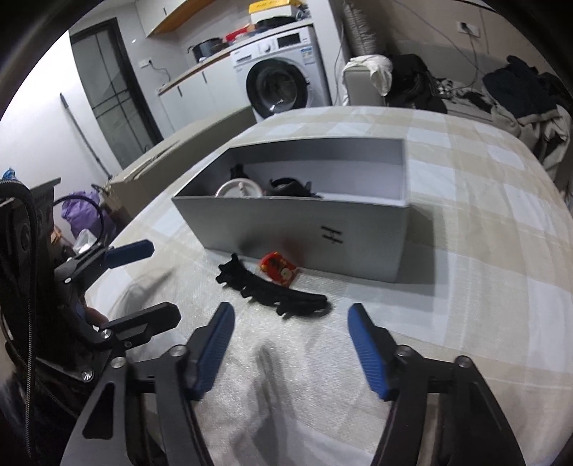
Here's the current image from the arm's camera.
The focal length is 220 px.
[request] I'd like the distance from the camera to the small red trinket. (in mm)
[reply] 153 mm
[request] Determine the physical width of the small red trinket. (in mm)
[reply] 18 mm
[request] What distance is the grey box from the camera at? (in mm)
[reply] 132 mm
